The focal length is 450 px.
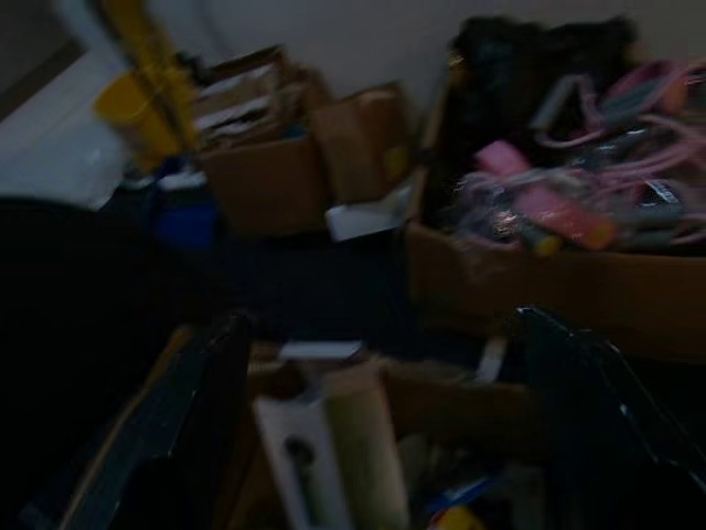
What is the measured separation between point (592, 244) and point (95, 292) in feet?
1.894

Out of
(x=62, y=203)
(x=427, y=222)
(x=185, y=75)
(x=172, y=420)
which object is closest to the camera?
(x=172, y=420)

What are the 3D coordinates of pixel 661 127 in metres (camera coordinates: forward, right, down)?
(0.622, 0.414, -0.189)

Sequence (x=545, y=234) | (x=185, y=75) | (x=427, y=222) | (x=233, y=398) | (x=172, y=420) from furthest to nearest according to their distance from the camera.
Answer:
1. (x=185, y=75)
2. (x=427, y=222)
3. (x=545, y=234)
4. (x=233, y=398)
5. (x=172, y=420)

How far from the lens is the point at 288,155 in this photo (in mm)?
964

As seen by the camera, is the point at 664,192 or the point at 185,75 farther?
the point at 185,75

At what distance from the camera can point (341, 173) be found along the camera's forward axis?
98.6 centimetres

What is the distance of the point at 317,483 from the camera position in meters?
0.356

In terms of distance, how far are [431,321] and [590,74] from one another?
52.2 cm

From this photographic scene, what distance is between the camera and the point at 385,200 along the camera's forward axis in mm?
1003

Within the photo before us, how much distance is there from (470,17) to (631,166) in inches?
16.58

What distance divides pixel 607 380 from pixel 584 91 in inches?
29.40

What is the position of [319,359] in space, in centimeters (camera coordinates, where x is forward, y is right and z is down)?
(34.1, -2.9, 7.0)

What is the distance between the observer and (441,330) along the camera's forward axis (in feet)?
3.096

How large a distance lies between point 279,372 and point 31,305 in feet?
0.592

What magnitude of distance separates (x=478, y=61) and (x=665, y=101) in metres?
0.292

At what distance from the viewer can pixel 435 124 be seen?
78.3 centimetres

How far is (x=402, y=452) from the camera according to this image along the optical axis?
397 millimetres

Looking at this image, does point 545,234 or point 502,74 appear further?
point 502,74

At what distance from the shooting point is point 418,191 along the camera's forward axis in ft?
2.338

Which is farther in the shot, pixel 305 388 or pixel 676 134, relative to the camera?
pixel 676 134

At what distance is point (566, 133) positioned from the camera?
0.705 meters

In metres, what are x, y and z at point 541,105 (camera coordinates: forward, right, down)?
(0.723, 0.290, -0.254)
